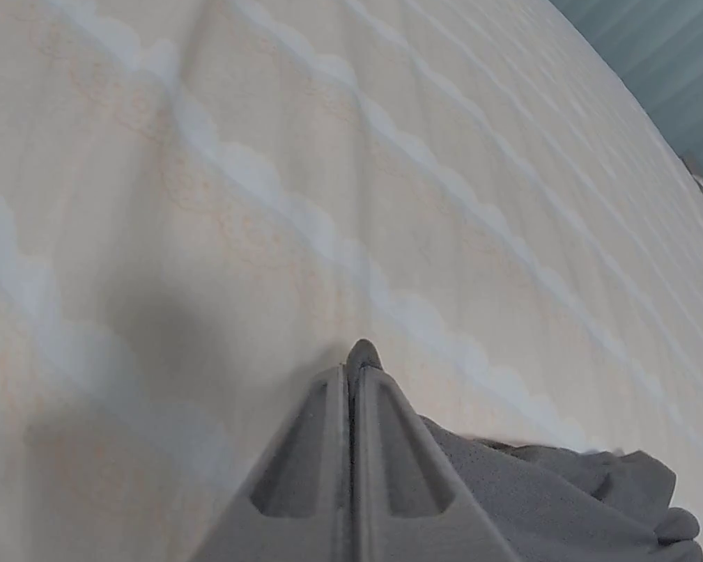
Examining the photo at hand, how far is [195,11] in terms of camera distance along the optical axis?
11.9 centimetres

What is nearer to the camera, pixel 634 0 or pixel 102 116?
pixel 102 116

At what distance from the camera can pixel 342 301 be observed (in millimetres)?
125

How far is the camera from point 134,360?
0.280 ft

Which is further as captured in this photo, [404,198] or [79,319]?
[404,198]

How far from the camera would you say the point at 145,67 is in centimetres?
10.3

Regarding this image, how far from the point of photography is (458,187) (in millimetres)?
179

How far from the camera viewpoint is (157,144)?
0.331 ft

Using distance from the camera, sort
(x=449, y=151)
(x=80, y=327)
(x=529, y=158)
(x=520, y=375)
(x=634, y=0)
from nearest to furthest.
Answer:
1. (x=80, y=327)
2. (x=520, y=375)
3. (x=449, y=151)
4. (x=529, y=158)
5. (x=634, y=0)

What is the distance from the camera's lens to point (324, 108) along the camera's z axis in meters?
0.14

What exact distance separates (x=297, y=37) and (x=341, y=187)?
3.39 inches

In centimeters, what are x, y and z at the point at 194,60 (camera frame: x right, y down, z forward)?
(-6.2, -8.2, 11.5)

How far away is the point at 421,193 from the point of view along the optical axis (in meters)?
0.16

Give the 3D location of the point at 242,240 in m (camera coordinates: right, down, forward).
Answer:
(-0.034, -0.012, 0.111)

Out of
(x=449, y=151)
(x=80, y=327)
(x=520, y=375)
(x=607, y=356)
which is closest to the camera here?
(x=80, y=327)

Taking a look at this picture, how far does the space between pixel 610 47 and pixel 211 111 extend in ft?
5.21

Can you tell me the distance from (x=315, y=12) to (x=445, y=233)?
14.2 centimetres

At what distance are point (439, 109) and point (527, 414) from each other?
0.554 feet

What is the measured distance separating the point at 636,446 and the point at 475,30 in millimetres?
368

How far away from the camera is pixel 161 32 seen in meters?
0.11

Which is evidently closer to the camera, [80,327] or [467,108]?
[80,327]

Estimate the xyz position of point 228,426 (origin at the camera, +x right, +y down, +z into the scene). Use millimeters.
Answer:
(-32, 40, 95)

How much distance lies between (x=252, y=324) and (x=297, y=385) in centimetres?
2.3
